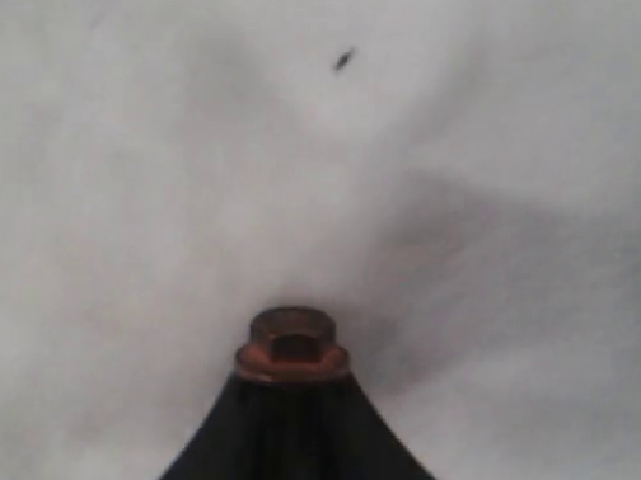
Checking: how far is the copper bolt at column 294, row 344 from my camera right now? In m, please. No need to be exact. 0.11
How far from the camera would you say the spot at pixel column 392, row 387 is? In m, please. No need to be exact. 0.13
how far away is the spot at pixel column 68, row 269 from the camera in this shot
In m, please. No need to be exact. 0.11
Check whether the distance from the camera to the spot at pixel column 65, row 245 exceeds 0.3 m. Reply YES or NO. NO.
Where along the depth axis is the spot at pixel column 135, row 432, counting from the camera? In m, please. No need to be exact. 0.12
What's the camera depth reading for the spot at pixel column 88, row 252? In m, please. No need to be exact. 0.11
